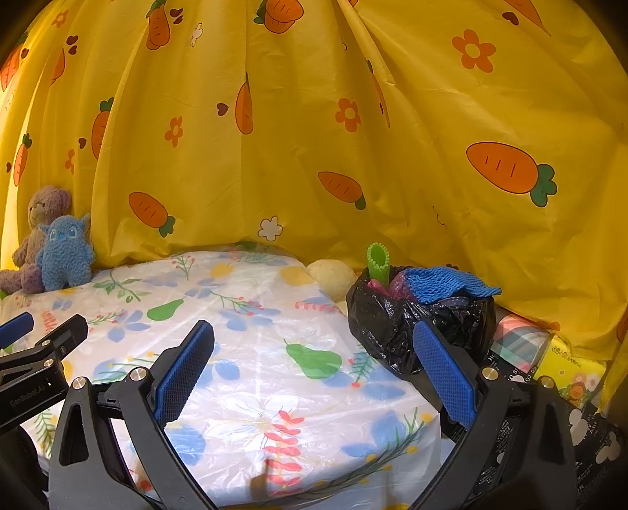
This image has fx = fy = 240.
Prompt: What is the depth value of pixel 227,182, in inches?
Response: 20.8 in.

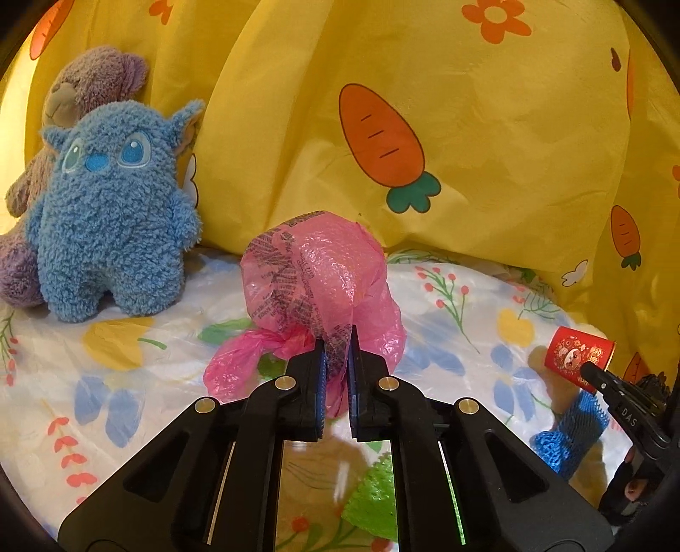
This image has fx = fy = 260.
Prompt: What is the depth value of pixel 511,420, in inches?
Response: 6.8 in.

